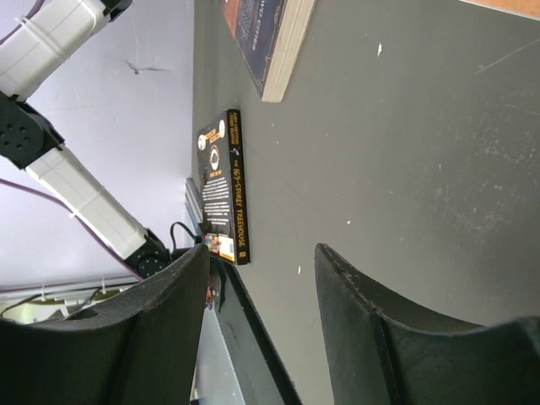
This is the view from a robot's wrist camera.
[request] What's the remaining forward stroke to the book at pixel (x=220, y=153)?
1) 26.0 cm 2) 12.0 cm
[reply] 1
[request] Which way, and how far, should the hand shift sideways to be centered on the book at pixel (x=220, y=153)?
1) 6.2 cm right 2) 6.2 cm left
[reply] 2
